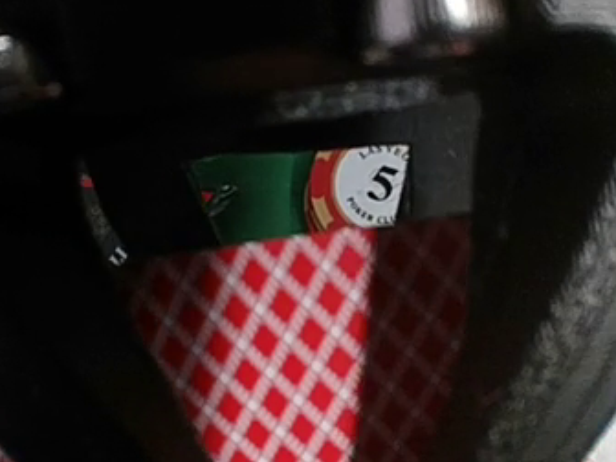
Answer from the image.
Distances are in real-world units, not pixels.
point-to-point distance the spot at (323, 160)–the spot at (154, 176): 89 millimeters
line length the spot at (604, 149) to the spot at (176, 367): 39 millimeters
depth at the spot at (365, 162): 167 millimeters
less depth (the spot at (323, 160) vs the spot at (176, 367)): the spot at (176, 367)
